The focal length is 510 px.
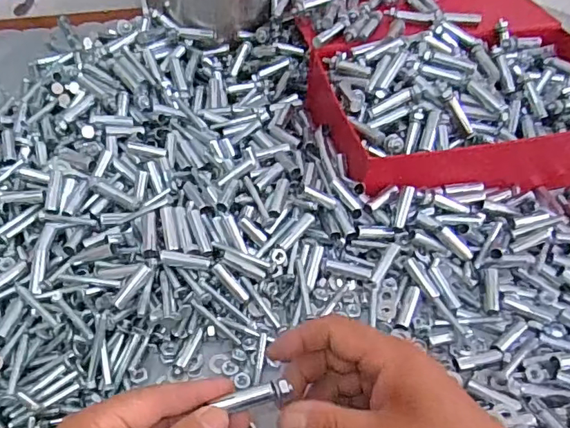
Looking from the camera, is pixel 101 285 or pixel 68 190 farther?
pixel 68 190

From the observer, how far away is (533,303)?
0.440 m

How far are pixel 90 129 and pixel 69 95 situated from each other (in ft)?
0.214

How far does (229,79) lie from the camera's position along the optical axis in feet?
2.027

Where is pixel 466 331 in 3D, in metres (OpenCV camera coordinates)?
(0.144, 0.096, 0.411)

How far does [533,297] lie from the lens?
0.446m

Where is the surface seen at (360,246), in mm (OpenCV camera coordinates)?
(65, 31, 457)

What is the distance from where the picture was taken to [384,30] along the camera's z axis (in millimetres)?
589

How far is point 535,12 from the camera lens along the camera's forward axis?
2.141 ft

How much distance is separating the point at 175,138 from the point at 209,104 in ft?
0.256

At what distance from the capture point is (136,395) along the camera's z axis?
271 millimetres

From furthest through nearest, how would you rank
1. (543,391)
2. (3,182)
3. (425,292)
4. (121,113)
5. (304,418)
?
(121,113) → (3,182) → (425,292) → (543,391) → (304,418)

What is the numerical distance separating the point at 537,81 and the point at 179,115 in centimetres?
37.7

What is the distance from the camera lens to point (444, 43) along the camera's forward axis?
578mm

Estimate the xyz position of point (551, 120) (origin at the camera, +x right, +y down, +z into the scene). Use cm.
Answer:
(27.2, -9.2, 55.5)

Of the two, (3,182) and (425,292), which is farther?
(3,182)

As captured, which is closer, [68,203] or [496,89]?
[68,203]

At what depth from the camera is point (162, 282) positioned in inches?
15.82

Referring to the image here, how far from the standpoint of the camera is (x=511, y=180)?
0.539 m

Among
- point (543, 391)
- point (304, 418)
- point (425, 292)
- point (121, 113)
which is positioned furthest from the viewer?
point (121, 113)

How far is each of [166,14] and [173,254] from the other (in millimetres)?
337

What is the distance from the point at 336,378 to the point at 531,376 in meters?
0.166

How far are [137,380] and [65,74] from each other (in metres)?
0.365
